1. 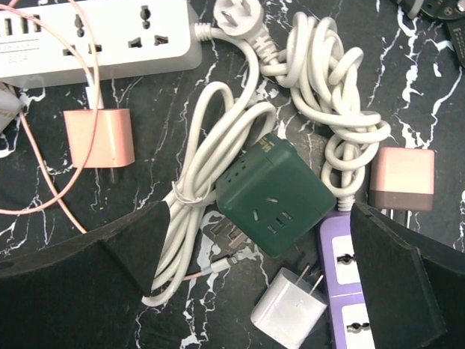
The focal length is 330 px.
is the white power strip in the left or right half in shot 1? left
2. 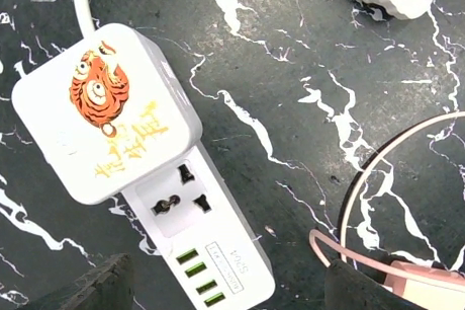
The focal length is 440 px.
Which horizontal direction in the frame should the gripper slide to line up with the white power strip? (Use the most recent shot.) left
